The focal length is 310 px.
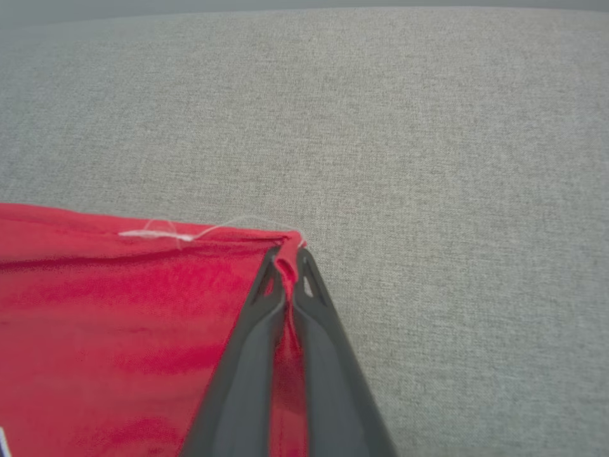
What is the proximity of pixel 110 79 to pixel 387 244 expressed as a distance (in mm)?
222

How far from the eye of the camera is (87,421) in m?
0.12

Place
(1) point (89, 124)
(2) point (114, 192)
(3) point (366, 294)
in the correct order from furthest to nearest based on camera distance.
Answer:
1. (1) point (89, 124)
2. (2) point (114, 192)
3. (3) point (366, 294)

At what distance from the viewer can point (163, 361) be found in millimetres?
124

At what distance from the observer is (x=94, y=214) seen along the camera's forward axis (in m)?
0.15

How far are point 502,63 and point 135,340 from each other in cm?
25.7

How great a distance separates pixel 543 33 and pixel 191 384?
0.965 ft

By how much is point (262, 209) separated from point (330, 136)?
0.196 ft

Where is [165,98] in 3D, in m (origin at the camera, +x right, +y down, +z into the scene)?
(-0.092, -0.086, 0.197)

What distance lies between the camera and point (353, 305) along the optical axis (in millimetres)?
145

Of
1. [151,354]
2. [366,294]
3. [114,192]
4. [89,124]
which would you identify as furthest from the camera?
[89,124]

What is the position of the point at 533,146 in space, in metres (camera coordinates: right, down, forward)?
(0.124, -0.044, 0.176)

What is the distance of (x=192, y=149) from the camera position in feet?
0.58

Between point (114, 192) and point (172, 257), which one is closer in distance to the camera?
point (172, 257)

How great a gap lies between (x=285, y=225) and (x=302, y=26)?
0.529ft

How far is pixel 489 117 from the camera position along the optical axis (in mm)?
185

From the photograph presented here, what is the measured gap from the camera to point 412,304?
0.475 ft

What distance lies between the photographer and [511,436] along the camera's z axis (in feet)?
0.41

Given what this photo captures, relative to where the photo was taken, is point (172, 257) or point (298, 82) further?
point (298, 82)

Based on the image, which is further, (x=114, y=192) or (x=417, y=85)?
(x=417, y=85)

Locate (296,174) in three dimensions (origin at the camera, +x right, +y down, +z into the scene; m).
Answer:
(-0.005, -0.029, 0.171)

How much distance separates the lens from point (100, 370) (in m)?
0.13

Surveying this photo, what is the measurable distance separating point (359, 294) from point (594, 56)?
8.62 inches
